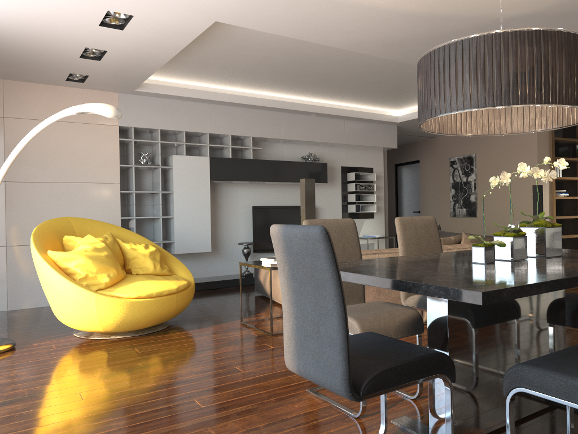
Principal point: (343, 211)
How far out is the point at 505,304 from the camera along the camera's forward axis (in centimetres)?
228

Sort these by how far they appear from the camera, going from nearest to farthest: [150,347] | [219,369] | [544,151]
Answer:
[219,369] → [150,347] → [544,151]

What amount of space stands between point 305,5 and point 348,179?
5.01 meters

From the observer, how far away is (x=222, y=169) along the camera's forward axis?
6810mm

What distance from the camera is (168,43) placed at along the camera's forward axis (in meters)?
4.35

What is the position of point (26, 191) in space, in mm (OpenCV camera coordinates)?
(-3498, -222, 5474)

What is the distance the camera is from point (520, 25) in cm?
405

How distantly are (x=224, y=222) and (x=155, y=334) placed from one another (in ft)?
10.5

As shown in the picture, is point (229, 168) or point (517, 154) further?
point (517, 154)

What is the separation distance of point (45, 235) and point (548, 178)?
154 inches

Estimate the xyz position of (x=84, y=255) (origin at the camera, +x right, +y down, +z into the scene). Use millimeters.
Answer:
(-2071, 344, 3967)

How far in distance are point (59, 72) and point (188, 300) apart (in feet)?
9.14

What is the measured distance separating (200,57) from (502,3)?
10.5 feet

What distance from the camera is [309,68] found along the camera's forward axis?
5.80m

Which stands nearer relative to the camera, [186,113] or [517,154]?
[186,113]

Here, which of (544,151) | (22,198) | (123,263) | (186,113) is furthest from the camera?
(544,151)

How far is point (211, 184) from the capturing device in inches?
280

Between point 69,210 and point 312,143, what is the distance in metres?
3.63

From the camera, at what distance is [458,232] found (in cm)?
961

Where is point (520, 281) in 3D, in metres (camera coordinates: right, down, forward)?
(0.60, 0.23, 1.68)

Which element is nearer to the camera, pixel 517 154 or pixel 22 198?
pixel 22 198

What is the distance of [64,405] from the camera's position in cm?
265

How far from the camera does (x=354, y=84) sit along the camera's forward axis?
21.6 feet
